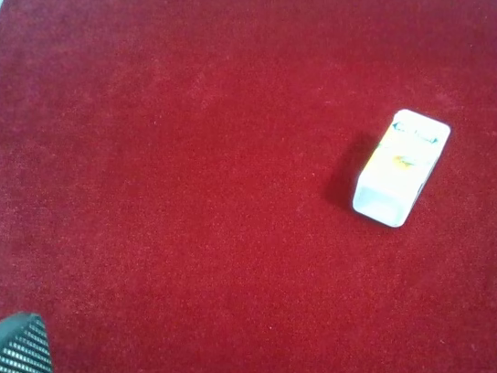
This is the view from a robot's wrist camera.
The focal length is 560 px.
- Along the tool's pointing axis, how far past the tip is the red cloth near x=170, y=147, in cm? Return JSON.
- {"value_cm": 34.7}
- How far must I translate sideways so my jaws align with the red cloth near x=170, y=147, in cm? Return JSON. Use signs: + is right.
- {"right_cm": -7.6}
